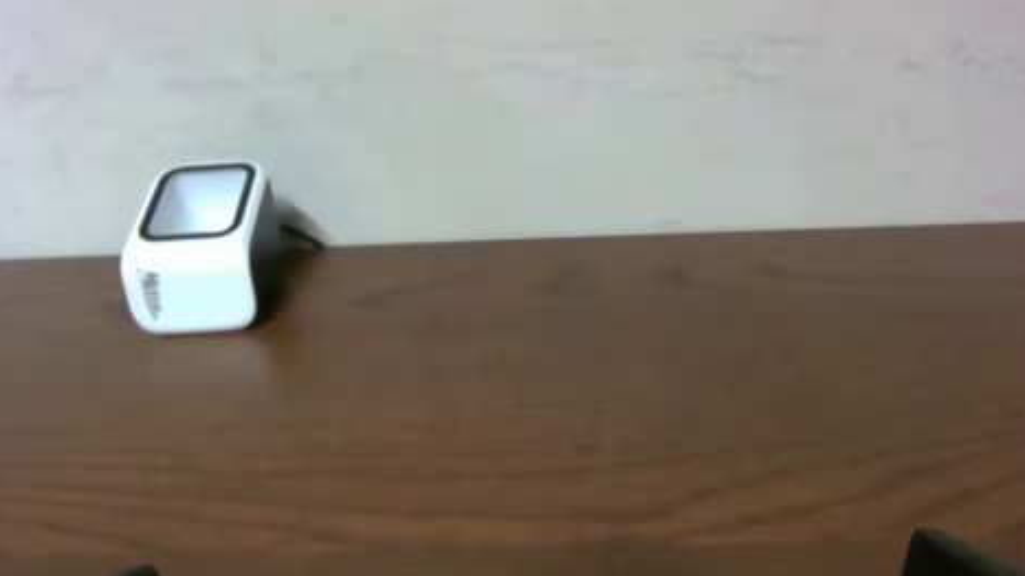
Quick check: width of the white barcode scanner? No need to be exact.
Close to 0.10 m.

